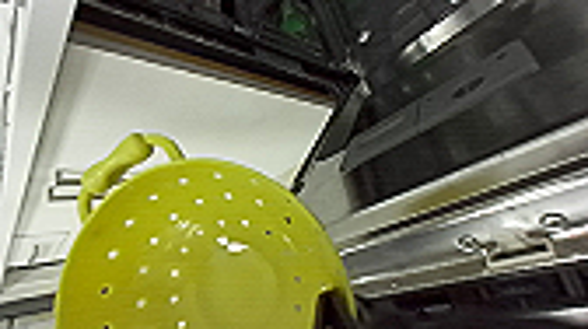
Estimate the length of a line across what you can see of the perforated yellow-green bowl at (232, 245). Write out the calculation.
Real size ≈ 12.4 cm
Edges: (75, 245), (330, 245)
Apparent size = 330 - 75 = 255 px
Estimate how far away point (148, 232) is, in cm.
17.6
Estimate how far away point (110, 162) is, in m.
0.18
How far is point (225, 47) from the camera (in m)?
0.56
